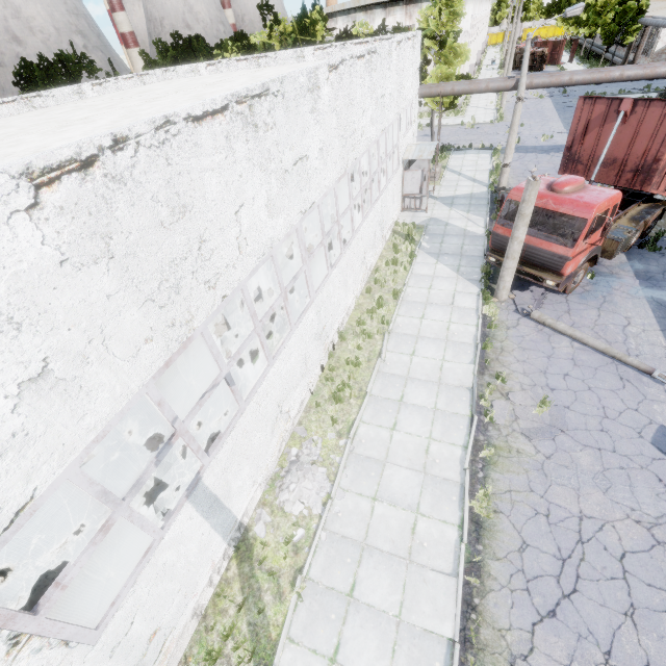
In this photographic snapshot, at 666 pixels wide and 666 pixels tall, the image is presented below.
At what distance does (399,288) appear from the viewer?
1441 cm

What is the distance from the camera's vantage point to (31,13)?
67.0 metres

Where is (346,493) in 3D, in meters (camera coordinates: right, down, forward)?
(0.33, 4.02, 8.33)

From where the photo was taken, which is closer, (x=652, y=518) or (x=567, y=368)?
(x=652, y=518)

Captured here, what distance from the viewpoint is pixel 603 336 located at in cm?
1109

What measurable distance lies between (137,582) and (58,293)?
4.55 m

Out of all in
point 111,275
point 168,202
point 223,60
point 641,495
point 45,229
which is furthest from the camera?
point 223,60

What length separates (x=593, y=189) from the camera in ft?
35.2

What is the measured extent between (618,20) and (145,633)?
217 ft

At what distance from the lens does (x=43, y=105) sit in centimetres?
1780

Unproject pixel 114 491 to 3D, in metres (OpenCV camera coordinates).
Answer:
(-5.88, 4.28, 8.98)

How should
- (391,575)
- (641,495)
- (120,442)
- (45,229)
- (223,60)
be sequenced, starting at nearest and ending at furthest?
(45,229) → (391,575) → (641,495) → (120,442) → (223,60)

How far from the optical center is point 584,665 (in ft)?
18.8

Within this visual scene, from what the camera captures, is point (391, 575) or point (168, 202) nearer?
point (168, 202)

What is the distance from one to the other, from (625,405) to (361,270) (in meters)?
9.63

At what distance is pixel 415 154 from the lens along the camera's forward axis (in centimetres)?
1800

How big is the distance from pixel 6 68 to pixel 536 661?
112830mm

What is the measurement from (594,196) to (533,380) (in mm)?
6095

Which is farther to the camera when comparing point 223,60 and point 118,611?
point 223,60

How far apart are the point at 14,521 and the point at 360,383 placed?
27.9ft

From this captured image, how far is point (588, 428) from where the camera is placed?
8.84m

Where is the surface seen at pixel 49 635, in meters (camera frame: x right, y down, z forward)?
(-3.41, 3.63, 4.00)

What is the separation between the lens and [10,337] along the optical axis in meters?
3.19
